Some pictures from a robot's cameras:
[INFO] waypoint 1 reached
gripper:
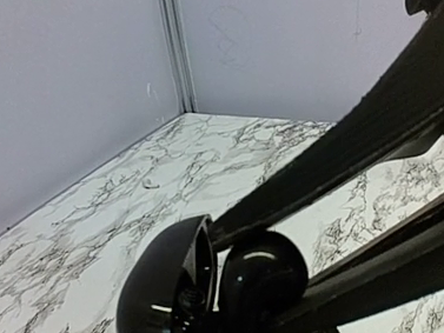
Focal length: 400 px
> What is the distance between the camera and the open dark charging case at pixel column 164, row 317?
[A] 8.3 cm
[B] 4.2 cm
A
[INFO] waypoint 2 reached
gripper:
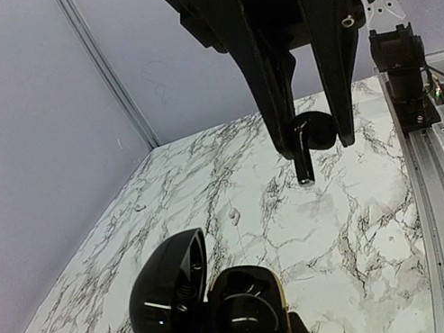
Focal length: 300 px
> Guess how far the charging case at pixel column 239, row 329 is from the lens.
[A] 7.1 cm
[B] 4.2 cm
A
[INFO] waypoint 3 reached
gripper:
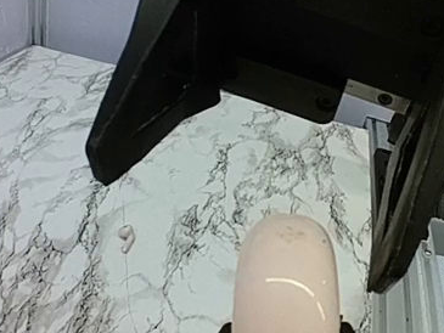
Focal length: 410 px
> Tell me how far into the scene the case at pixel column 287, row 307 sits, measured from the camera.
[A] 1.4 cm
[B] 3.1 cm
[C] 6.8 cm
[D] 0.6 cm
C
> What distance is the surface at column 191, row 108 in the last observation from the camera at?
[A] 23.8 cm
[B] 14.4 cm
B
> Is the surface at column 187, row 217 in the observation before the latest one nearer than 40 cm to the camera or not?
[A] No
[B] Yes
A
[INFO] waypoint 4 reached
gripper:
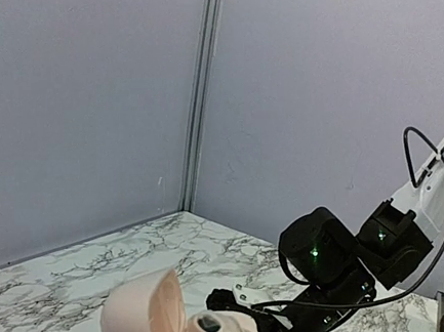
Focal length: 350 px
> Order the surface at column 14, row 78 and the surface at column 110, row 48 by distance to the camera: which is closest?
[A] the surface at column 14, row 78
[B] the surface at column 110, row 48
A
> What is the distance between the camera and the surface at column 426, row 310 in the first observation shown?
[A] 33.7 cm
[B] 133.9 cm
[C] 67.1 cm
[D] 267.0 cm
A
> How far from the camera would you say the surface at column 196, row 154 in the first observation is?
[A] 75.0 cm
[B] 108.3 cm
A
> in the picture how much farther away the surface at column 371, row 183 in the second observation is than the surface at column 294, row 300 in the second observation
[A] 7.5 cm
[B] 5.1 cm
A
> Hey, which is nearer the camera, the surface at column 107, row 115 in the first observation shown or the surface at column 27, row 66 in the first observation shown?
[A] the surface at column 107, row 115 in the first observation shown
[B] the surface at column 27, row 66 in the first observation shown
B
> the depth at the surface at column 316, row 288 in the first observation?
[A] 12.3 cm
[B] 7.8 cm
B
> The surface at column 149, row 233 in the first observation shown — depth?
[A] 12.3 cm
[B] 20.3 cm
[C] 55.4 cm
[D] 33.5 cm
C
